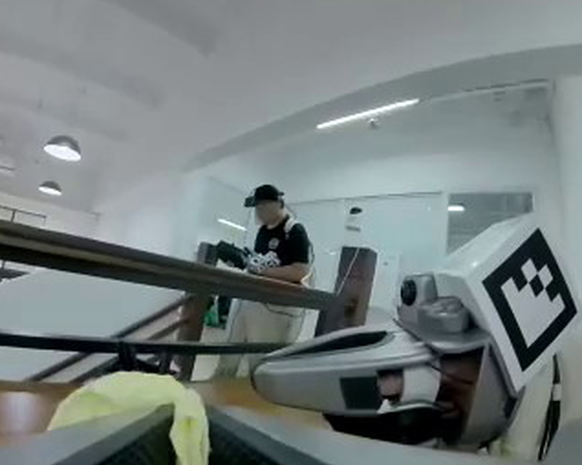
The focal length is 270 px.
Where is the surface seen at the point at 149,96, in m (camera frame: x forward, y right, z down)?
(3.595, -1.966, -2.128)

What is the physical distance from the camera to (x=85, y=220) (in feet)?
16.356

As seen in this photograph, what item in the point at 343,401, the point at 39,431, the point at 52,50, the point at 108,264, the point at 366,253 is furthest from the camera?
the point at 52,50

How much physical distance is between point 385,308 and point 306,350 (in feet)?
11.321

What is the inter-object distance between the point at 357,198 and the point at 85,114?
14.641ft

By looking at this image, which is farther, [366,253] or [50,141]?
[50,141]

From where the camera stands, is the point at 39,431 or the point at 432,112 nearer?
the point at 39,431

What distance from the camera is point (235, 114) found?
244.4 centimetres

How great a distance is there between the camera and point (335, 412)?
13.6 centimetres

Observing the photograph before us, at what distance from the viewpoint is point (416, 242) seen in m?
3.351

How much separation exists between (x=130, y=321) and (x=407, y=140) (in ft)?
12.369

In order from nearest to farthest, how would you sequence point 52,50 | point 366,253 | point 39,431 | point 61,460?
point 61,460, point 39,431, point 366,253, point 52,50

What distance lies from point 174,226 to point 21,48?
3.241 metres

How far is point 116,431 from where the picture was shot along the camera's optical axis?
61mm

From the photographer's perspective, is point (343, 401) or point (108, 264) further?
point (108, 264)

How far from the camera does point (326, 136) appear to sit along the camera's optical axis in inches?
154.35

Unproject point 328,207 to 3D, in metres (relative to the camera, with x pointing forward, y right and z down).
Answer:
(4.191, 0.547, -0.359)

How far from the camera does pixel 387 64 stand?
5.191 feet

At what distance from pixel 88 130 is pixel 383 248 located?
199.27 inches

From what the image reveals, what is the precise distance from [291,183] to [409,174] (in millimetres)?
1764

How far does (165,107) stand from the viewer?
362.7 centimetres

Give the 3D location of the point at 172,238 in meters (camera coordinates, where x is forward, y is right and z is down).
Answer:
(3.198, -1.437, 0.059)

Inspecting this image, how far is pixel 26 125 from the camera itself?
11.030 feet
